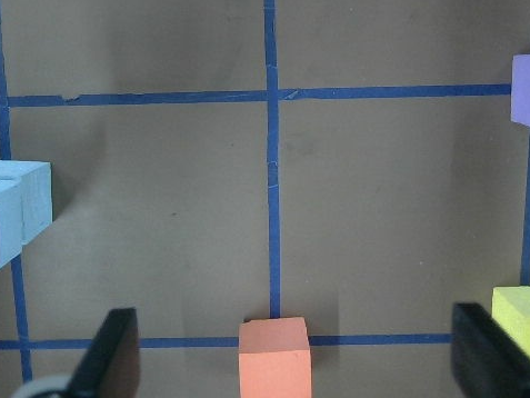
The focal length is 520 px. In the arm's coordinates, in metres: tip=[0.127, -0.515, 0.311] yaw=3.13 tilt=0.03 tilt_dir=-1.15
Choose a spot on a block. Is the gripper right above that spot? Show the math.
Block: at (275, 350)
Going straight down, the gripper lands at: (271, 165)
Gap right in the picture ≈ -0.002 m
Gap up in the picture ≈ -0.153 m
Picture right, in the arm's axes = (cos(yaw), sin(yaw)) = (cos(3.13), sin(3.13)) = (-1.000, 0.012)
Picture up, in the arm's axes = (-sin(yaw), cos(yaw)) = (-0.012, -1.000)
Move = gap right × picture right + gap up × picture up = -0.002 × (-1.000, 0.012) + (-0.153) × (-0.012, -1.000) = (0.004, 0.153) m
Target = tip + move = (0.127, -0.515) + (0.004, 0.153) = (0.131, -0.362) m
Length of the move = √(0.004² + 0.153²) = 0.153 m
Lined up (within 0.02 m)? 0.153 ≥ 0.02, so no
